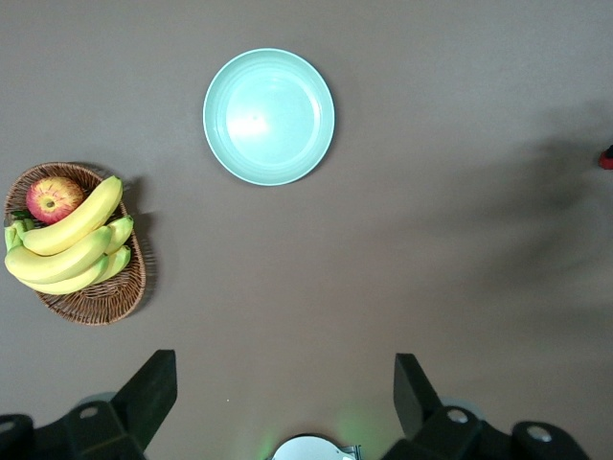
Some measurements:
What is the distance between pixel (535, 259) and pixel (456, 377), measured point to point? (Unit: cm) About 25.5 centimeters.
does pixel (470, 141) sit further than 30 centimeters away from the lens
Return a boolean. True
Is pixel (456, 377) less than 89 centimeters from the camera? Return a boolean. True
